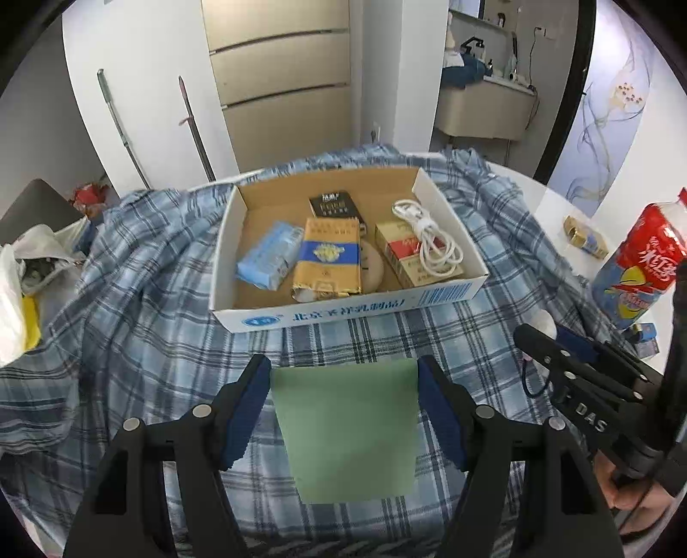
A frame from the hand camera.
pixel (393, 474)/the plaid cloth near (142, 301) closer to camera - pixel (393, 474)
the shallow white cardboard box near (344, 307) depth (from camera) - 8 in
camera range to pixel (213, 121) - 45 in
